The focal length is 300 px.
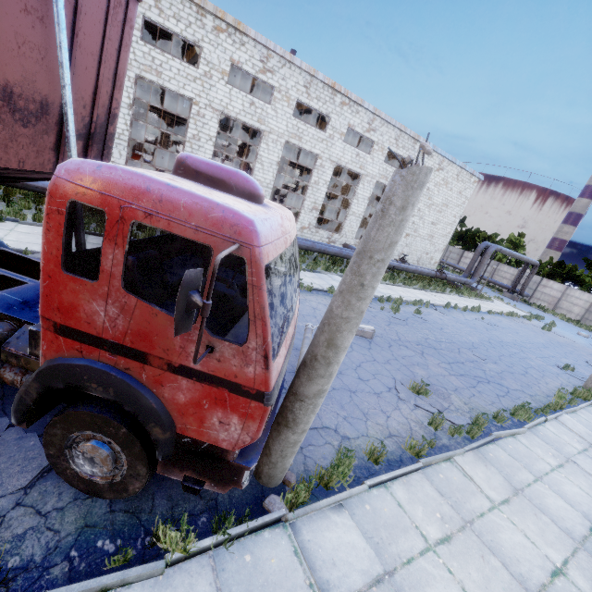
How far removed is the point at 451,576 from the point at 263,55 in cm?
2274

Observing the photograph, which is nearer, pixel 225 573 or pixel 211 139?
pixel 225 573

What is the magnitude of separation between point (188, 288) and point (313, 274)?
603 inches

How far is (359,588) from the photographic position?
11.4 feet

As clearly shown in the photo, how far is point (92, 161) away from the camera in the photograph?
237 centimetres

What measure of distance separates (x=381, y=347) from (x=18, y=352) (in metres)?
9.47

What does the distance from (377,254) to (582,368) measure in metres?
20.5

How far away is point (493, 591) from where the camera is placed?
157 inches

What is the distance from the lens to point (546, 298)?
3925 cm

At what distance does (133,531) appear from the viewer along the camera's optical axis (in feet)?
11.0

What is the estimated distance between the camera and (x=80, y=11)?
3686 mm

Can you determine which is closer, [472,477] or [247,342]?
[247,342]

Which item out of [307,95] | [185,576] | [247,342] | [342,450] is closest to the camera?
[247,342]

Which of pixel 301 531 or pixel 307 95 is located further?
pixel 307 95

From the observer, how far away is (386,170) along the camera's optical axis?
2500cm

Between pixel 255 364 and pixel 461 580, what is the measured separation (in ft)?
14.3

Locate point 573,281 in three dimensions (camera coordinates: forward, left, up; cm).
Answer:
(3903, -3665, 189)

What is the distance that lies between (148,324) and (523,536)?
6764mm

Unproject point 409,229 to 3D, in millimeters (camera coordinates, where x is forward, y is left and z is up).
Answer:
(29391, -11251, 6567)

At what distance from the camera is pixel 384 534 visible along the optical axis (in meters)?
4.25

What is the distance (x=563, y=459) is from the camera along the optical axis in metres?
7.50

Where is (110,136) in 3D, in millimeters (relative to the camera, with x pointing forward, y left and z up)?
(4930, 3089, 2657)

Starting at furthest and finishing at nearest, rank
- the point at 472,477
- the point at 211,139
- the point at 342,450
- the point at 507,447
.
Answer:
1. the point at 211,139
2. the point at 507,447
3. the point at 472,477
4. the point at 342,450
